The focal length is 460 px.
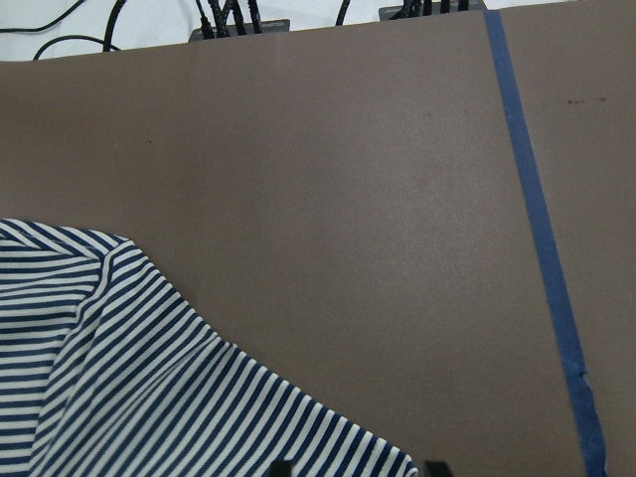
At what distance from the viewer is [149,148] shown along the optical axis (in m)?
0.279

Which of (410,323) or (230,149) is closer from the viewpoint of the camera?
(410,323)

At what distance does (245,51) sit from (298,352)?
199mm

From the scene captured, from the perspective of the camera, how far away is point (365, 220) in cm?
24.6

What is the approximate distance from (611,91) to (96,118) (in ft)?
1.018

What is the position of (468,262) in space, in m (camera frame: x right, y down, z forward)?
(0.075, 0.013, 0.231)

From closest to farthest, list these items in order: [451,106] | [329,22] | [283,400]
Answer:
1. [283,400]
2. [451,106]
3. [329,22]

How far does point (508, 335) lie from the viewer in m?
0.215

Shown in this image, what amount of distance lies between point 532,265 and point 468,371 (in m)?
0.062

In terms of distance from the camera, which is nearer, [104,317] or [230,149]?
[104,317]

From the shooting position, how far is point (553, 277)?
22.3 cm

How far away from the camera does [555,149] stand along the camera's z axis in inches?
9.88

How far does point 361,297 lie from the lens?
22.9cm

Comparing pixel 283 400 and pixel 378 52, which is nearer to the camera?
pixel 283 400

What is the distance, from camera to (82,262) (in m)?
0.247

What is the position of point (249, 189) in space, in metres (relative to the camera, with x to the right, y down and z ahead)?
(-0.039, -0.027, 0.260)

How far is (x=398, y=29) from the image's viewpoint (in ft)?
0.972

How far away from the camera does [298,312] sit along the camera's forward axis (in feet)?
0.753

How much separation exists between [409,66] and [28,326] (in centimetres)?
26.1

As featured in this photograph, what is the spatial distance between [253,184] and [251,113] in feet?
0.163

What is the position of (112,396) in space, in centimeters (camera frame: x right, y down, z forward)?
(-9.8, 7.5, 21.7)

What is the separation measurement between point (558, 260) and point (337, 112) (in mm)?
146

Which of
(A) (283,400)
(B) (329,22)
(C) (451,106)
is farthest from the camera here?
(B) (329,22)
